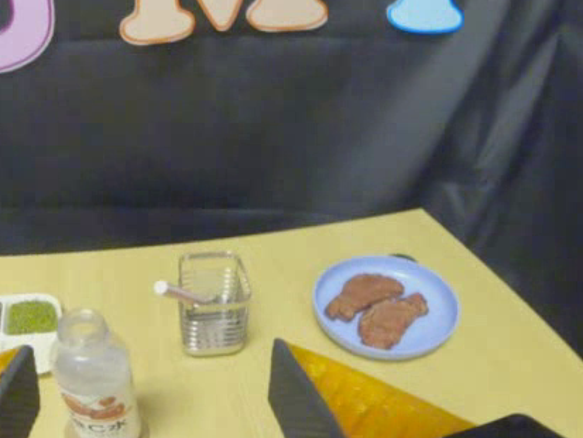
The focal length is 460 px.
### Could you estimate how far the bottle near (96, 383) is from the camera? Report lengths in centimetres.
30 cm

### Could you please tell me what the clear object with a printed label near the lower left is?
It is a clear bottle with a label on its front.

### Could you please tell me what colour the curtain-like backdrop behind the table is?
Black

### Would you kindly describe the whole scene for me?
A pale yellow tabletop holds a plate with two brown pieces of food, a small wire basket, a clear bottle and a white tray with something green in it. Behind it hangs a dark backdrop with parts of large colourful letters at the top. Parts of the gripper show along the bottom edge.

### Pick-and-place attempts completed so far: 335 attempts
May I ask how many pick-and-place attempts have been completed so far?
335 attempts

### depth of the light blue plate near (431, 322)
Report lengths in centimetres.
58 cm

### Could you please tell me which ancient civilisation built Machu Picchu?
Machu Picchu was built by the Inca.

